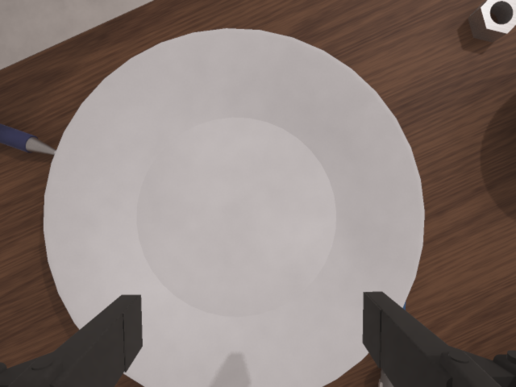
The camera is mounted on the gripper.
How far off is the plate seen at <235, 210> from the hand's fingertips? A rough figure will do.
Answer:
11 centimetres
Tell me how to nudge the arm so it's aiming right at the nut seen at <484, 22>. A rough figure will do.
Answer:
right by 16 centimetres / up by 16 centimetres
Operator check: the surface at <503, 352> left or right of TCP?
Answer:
right
